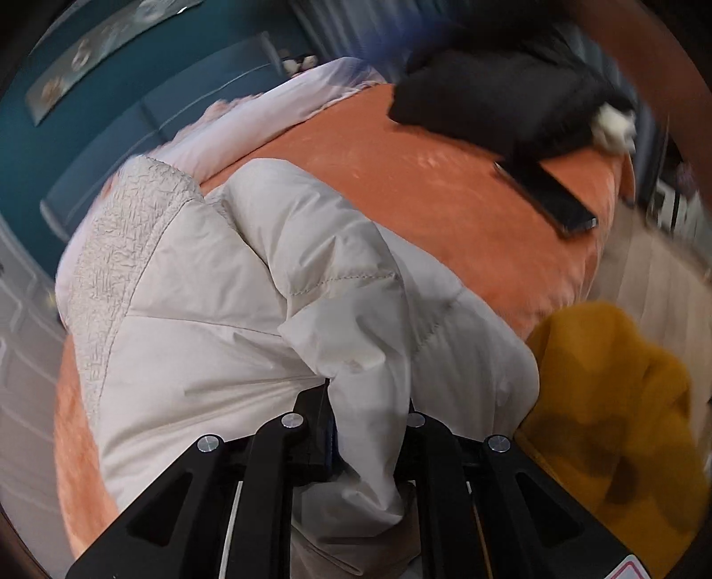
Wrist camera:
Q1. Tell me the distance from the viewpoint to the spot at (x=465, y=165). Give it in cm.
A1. 35.8 centimetres

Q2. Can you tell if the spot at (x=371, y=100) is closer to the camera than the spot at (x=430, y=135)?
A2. No

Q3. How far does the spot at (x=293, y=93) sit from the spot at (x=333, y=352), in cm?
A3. 105.1 centimetres

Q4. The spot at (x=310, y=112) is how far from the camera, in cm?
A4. 83.3 centimetres

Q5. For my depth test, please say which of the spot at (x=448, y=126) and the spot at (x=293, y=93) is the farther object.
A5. The spot at (x=293, y=93)

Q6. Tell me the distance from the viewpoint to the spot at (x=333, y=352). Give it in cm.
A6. 8.7 centimetres

